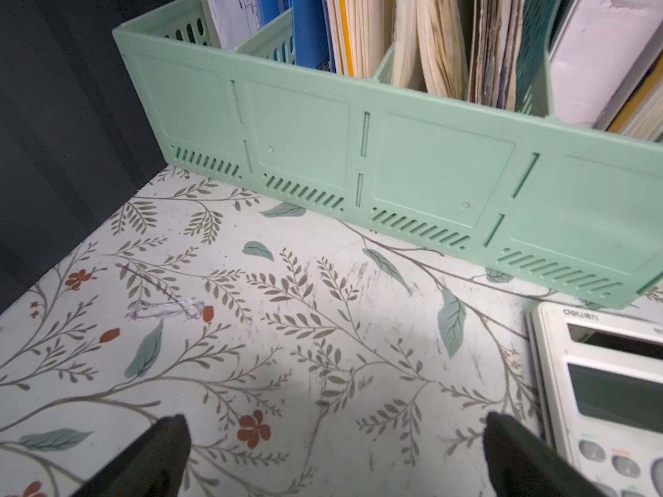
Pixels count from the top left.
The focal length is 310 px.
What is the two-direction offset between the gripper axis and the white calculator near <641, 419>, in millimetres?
Right: 130 mm, down: 30 mm.
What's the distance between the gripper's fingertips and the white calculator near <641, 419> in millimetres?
136 mm.
